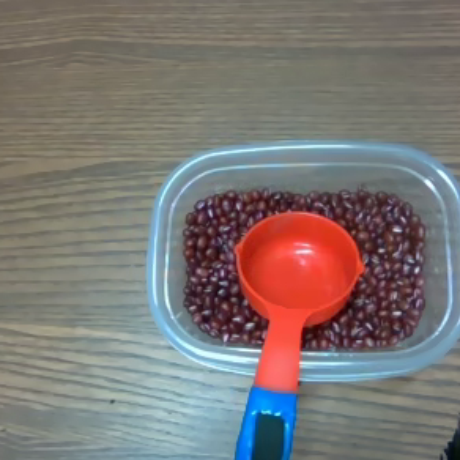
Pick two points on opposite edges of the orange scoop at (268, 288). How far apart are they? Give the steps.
Real size ~ 5.5 cm
Edge pixels: (238, 271), (326, 321)
Size in the image = sqrt((326 - 238)**2 + (321 - 271)**2) = 101 px
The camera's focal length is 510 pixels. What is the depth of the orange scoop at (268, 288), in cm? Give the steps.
Distance = focal length * real size / size in the image = 510 * 5.5 / 101 = 27.8 cm
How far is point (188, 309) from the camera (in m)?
0.296
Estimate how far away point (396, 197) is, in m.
0.292
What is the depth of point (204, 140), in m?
0.364
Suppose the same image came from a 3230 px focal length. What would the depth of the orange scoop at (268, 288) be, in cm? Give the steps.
Distance = focal length * real size / size in the image = 3230 * 5.5 / 101 = 175.9 cm
